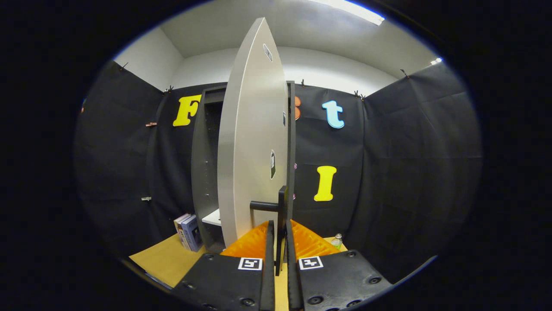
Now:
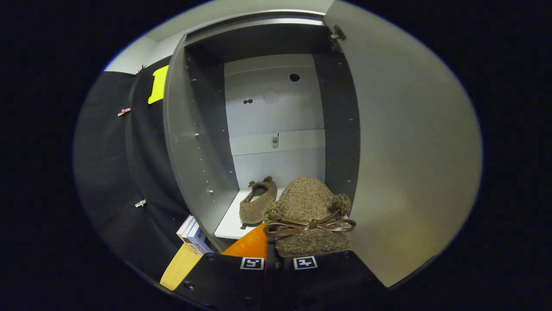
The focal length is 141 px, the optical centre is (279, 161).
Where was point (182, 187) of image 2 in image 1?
[193, 186]
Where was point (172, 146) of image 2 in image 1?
[193, 164]
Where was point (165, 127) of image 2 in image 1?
[192, 154]
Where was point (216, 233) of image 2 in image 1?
[203, 219]
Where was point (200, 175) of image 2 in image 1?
[203, 184]
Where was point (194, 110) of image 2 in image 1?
[208, 146]
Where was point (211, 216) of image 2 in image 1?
[203, 210]
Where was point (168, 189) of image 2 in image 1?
[173, 195]
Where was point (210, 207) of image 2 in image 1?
[204, 204]
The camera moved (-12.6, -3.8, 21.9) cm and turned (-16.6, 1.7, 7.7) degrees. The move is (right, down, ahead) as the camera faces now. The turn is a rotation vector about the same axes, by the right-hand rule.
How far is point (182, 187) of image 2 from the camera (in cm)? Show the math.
Match in image 1: (193, 186)
Lens distortion: too large to triangulate
Depth by eye ≈ 21.9 cm
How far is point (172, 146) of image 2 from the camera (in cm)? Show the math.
Match in image 1: (193, 164)
Lens distortion: too large to triangulate
Depth by eye ≈ 20.6 cm
